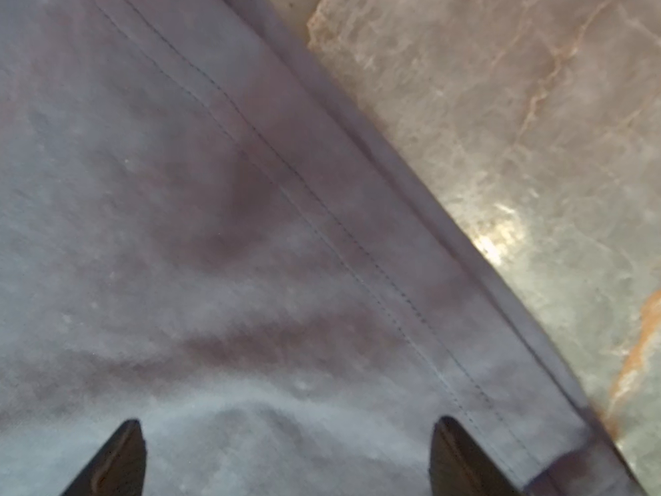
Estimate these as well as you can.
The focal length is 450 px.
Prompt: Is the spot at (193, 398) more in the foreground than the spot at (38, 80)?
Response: nope

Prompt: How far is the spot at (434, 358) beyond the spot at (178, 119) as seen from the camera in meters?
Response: 0.023 metres

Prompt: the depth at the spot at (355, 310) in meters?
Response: 0.133 metres

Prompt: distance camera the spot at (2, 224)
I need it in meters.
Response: 0.121 metres

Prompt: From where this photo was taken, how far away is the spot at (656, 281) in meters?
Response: 0.132 metres

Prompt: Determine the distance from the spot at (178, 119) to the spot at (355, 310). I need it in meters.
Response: 0.070 metres

